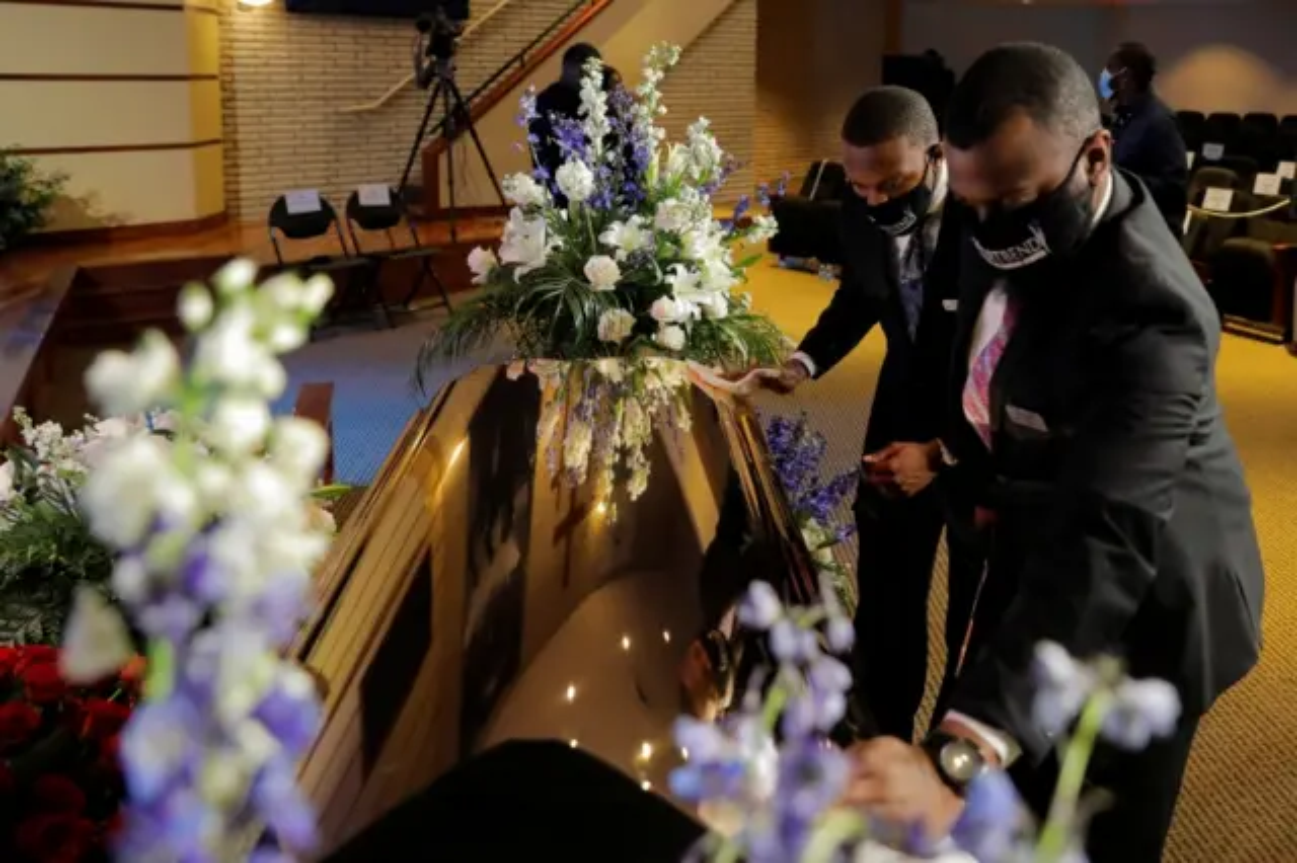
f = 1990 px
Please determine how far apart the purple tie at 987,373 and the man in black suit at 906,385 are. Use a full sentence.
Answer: A string stretched from the purple tie at 987,373 to the man in black suit at 906,385 would measure 2.5 feet.
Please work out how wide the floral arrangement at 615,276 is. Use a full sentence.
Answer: Edge to edge, the floral arrangement at 615,276 spans 2.6 feet.
